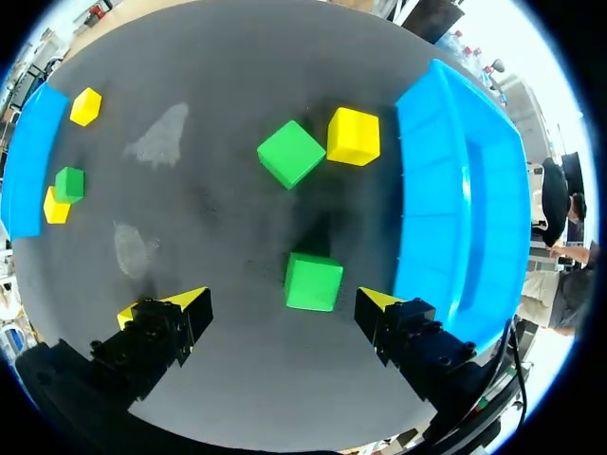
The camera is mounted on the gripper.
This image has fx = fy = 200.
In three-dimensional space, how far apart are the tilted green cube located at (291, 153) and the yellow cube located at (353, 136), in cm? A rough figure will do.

4 cm

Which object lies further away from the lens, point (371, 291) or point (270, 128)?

point (270, 128)

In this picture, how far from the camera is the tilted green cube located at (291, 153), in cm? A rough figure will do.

11 cm

